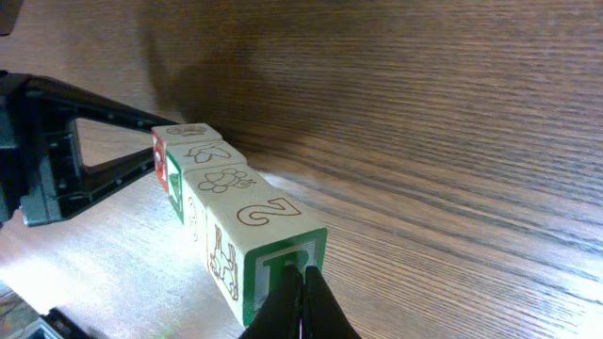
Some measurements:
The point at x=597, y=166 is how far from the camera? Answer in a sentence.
The depth is 99 millimeters.
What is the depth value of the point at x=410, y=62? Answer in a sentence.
The camera is 118 millimeters from the point at x=410, y=62.
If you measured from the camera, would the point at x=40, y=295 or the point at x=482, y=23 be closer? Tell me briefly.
Closer: the point at x=482, y=23
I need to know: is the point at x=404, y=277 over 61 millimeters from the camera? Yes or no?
Yes.
